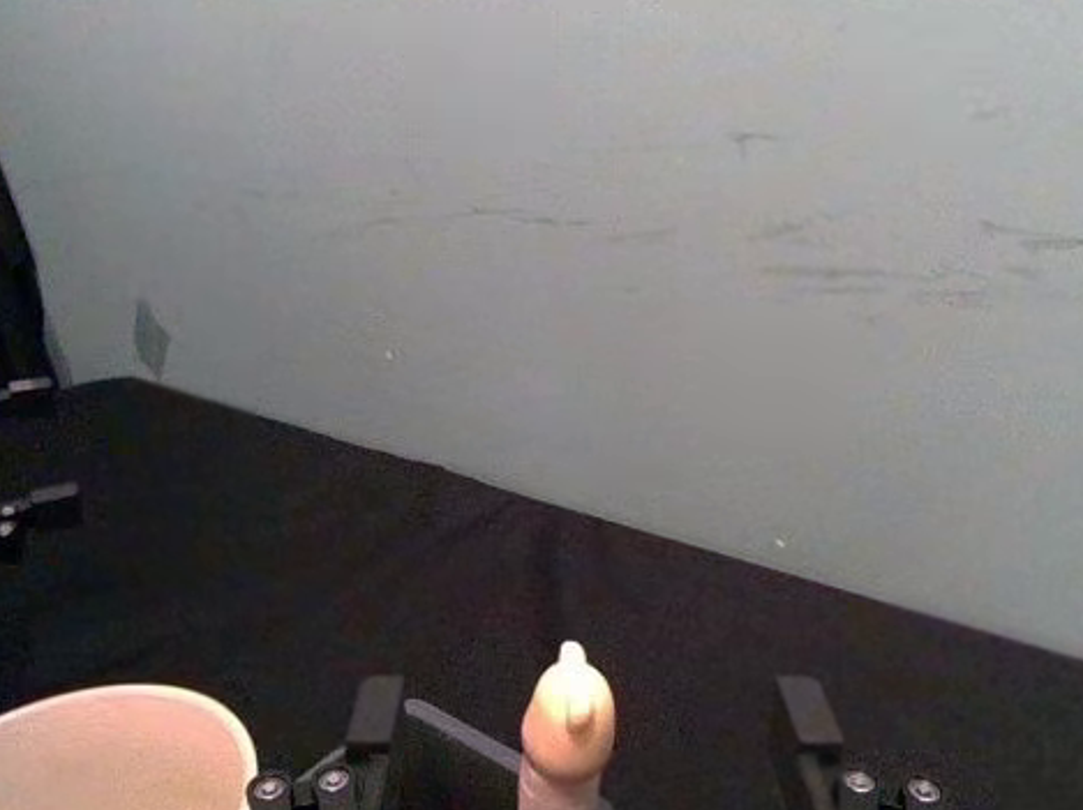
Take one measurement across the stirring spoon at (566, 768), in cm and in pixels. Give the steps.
True size ≈ 1.5 cm
Edges: (521, 765), (602, 771)
Apparent size = √((602 - 521)² + (771 - 765)²) = 81 px
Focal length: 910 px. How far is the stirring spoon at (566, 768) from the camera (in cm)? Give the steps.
Depth = focal length · true size / apparent size = 910 · 1.5 / 81 = 16.9 cm
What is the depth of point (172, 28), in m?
0.639
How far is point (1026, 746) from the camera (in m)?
0.347
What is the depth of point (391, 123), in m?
0.541
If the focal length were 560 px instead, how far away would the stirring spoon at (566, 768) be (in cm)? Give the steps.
Depth = focal length · true size / apparent size = 560 · 1.5 / 81 = 10.4 cm
